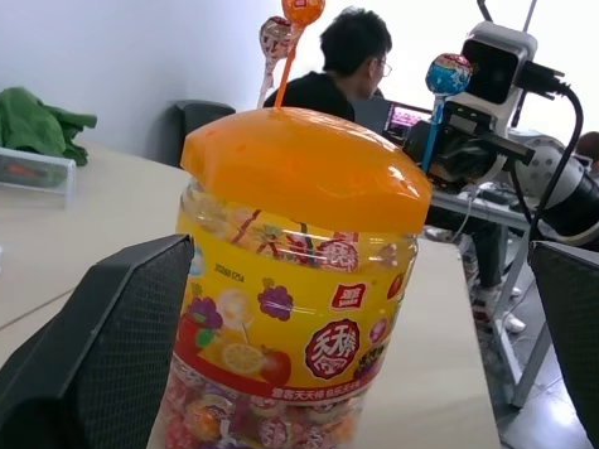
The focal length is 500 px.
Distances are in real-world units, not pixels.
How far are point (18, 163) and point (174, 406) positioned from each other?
1.755ft

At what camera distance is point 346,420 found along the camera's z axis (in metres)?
0.299

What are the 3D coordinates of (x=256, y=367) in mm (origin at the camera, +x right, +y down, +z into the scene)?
(-22, 74, 258)

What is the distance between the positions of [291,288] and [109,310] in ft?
0.584

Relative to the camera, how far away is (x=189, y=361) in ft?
0.898

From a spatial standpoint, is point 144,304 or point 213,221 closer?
point 144,304

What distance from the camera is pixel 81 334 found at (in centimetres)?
6.3

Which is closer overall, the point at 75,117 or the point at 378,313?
the point at 378,313

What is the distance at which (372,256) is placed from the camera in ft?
0.805

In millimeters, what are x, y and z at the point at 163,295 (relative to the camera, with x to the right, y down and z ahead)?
(-23, 12, 87)

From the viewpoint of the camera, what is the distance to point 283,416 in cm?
26.8

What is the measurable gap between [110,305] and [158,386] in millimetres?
23

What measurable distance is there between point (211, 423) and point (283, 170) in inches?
5.81

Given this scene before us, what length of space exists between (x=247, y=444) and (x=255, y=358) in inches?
2.21

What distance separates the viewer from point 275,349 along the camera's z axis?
253 mm

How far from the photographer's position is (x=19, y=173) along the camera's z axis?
0.702 m

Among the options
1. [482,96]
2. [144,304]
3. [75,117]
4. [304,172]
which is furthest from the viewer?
[75,117]

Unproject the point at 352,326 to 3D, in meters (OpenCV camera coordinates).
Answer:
(0.027, 0.053, 0.259)

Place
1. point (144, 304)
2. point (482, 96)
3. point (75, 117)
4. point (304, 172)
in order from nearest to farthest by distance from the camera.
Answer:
point (144, 304), point (304, 172), point (482, 96), point (75, 117)

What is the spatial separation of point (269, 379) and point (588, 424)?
0.649 feet

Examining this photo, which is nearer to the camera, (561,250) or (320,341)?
(561,250)

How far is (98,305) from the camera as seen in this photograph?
0.221ft

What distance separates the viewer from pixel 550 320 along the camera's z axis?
91 mm
